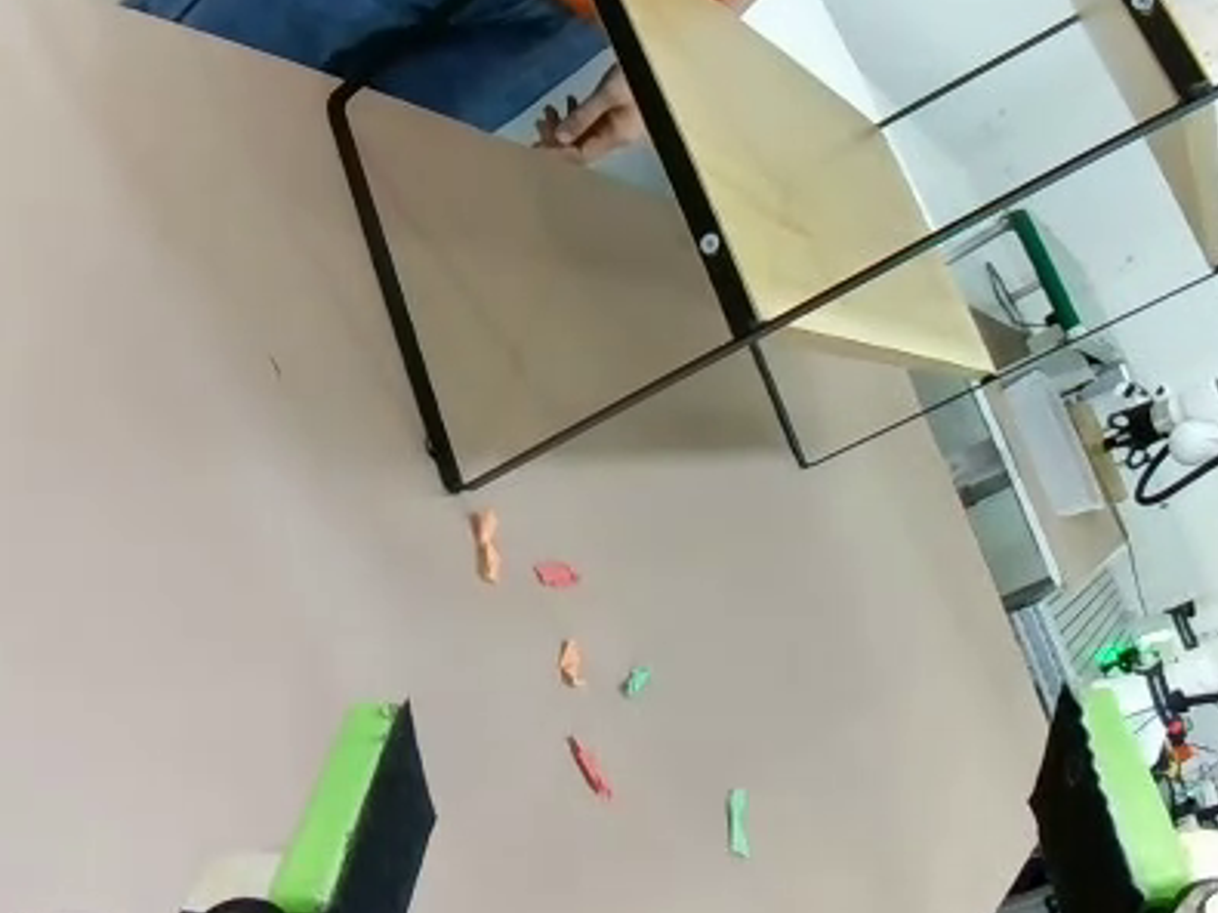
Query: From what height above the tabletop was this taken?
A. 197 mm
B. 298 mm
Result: B. 298 mm
